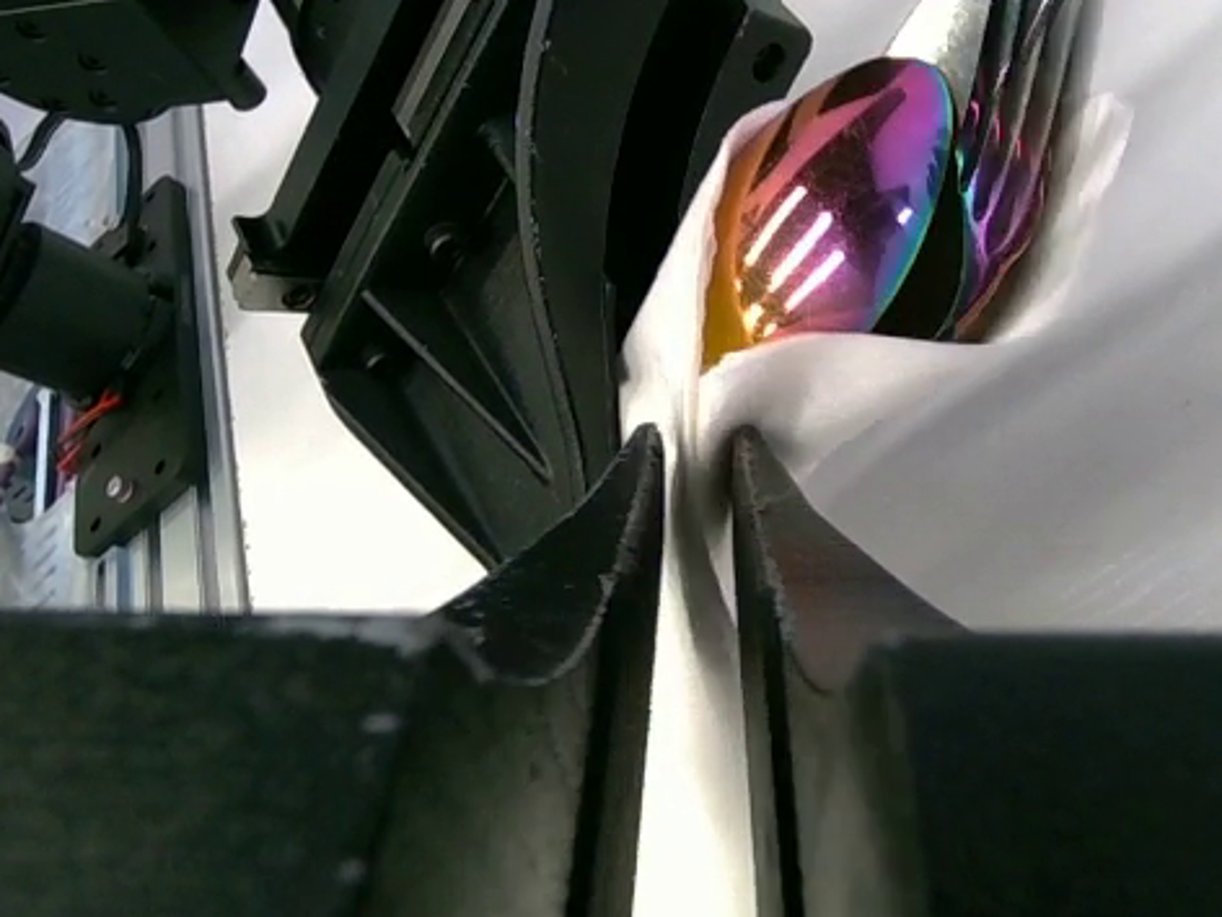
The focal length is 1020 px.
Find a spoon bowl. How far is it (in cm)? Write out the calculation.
Location: (829, 234)
Opposite edges: (785, 335), (881, 61)
Size in the image = sqrt((881 - 785)^2 + (335 - 61)^2) = 290 px
Physical size ≈ 4.1 cm
Distance = focal length * physical size / size in the image = 1020 * 4.1 / 290 = 14.4 cm
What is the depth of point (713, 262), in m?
0.146
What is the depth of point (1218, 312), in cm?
21.0
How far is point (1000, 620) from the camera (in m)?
0.207
